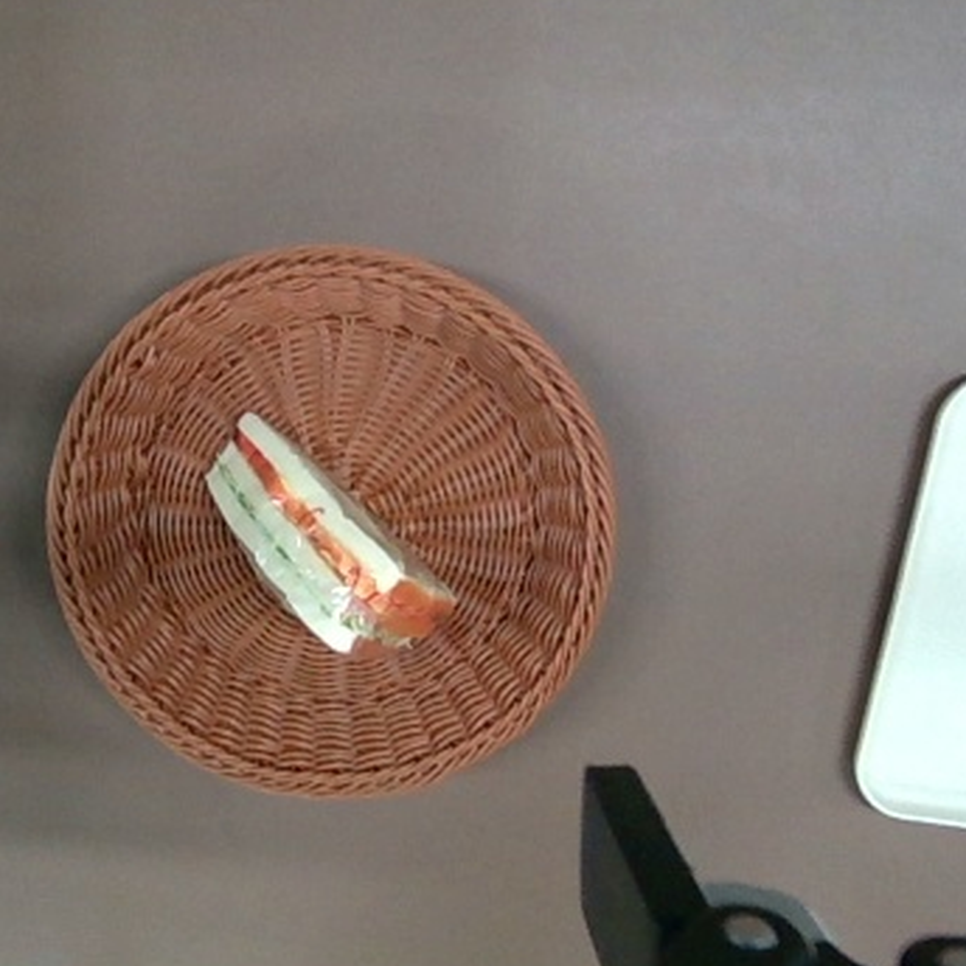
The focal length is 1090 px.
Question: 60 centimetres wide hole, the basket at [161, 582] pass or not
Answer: Yes

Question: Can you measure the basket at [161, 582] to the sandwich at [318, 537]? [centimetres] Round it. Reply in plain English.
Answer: They're about 14 centimetres apart.

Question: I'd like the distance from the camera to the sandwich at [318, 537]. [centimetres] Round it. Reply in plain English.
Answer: It's roughly 52 centimetres from the lens.

